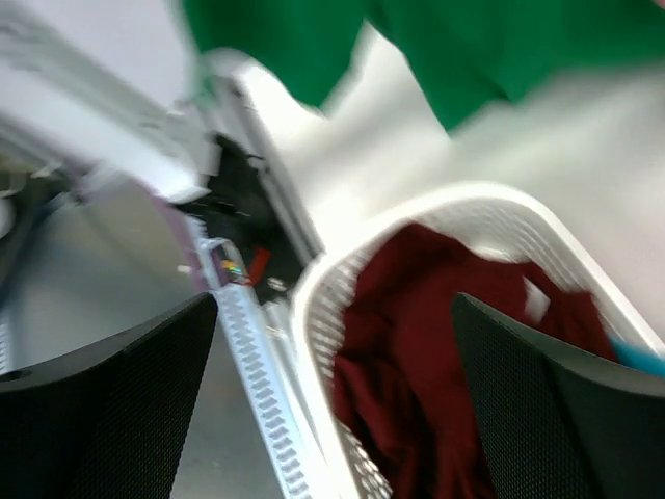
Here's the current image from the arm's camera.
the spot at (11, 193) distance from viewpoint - 25.9 inches.
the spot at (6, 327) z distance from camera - 23.7 inches.
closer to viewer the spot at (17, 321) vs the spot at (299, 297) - The spot at (299, 297).
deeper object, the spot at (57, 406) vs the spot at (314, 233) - The spot at (314, 233).
